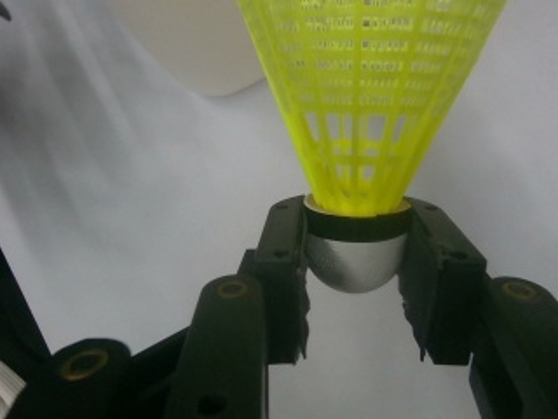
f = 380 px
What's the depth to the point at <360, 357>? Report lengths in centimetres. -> 23.9 cm.
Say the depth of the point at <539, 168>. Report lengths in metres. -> 0.237 m.
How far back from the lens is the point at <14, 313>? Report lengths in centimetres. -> 35.0 cm.
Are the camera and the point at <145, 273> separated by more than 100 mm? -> Yes.
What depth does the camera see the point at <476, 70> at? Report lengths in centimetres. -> 24.9 cm.
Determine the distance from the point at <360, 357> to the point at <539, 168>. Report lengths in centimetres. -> 17.3 cm.
